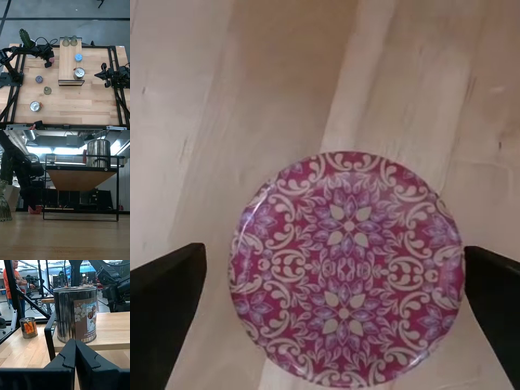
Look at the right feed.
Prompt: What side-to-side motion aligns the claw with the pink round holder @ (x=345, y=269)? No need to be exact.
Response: right by 2 mm

